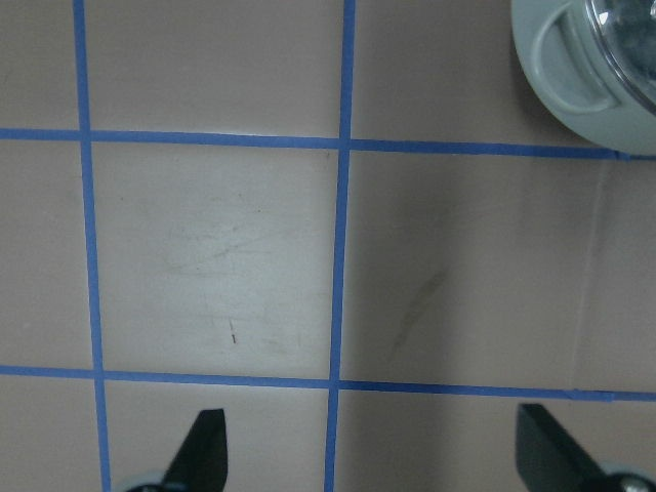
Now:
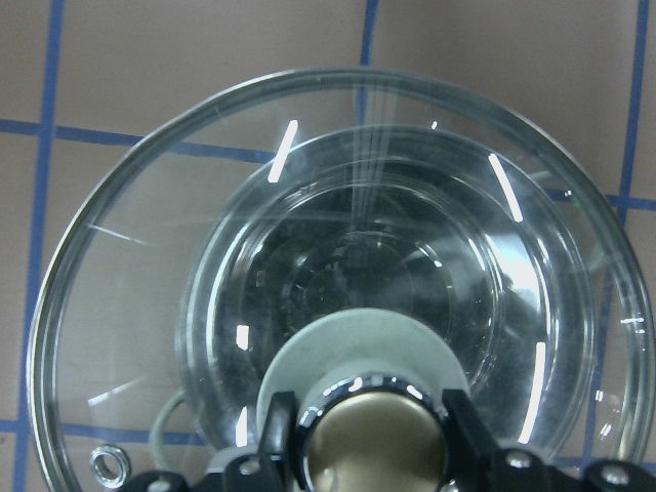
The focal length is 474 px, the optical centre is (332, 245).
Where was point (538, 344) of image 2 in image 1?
out of view
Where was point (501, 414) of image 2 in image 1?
out of view
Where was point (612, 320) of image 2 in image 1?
out of view
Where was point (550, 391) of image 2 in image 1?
out of view
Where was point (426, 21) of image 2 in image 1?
out of view
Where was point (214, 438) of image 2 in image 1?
out of view
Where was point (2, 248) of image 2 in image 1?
out of view
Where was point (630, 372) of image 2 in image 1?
out of view
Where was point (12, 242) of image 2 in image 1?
out of view
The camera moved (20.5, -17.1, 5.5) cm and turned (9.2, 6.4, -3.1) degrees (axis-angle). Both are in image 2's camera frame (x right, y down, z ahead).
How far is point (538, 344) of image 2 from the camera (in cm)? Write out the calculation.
Match in image 1: out of view, so can't triangulate
Depth ≈ 23.0 cm
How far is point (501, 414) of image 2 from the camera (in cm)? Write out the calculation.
Match in image 1: out of view, so can't triangulate
Depth ≈ 22.9 cm
